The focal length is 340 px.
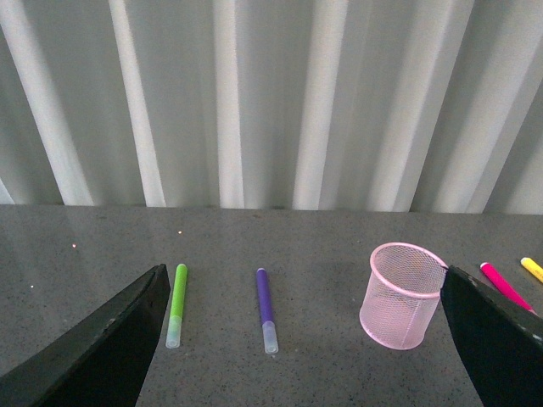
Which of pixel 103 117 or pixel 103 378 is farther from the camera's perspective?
pixel 103 117

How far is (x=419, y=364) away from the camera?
1.261 feet

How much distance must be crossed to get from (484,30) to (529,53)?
7.6cm

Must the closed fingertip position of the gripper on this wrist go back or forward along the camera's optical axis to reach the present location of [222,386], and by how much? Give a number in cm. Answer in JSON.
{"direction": "forward", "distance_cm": 25.1}

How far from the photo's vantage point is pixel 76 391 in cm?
6.1

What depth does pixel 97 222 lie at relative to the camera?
60.7 centimetres

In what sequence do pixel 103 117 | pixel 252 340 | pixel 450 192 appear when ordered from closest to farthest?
pixel 252 340
pixel 103 117
pixel 450 192

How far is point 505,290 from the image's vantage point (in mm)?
490

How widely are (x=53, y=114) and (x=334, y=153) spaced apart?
47.8cm

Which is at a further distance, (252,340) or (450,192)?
(450,192)

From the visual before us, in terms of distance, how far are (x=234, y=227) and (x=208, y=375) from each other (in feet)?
0.95

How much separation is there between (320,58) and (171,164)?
31.6 cm

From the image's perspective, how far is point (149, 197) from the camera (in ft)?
2.15

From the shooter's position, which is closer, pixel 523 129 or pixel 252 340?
pixel 252 340

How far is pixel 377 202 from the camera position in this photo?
2.284 feet

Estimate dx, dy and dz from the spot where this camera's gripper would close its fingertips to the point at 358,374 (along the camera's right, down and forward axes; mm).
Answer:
(87, 161, 269)

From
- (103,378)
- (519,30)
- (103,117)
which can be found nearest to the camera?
(103,378)

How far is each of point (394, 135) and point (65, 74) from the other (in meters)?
0.56

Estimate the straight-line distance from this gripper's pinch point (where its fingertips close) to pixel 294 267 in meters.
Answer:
0.43

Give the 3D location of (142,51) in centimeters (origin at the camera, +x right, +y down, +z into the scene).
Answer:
(-19.1, -23.5, 50.1)

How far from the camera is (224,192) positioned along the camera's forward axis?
2.145 feet

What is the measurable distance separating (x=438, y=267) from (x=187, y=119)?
18.24 inches

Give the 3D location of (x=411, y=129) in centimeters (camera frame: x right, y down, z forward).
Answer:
(24.4, -13.9, 58.9)

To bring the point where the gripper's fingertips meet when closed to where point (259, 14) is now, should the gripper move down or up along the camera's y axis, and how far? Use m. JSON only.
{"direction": "up", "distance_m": 0.305}

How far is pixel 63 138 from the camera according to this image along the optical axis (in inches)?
22.50

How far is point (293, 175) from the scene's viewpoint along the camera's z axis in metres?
0.67

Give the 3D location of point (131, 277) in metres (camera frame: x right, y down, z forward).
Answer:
(-0.201, 0.100, 0.487)
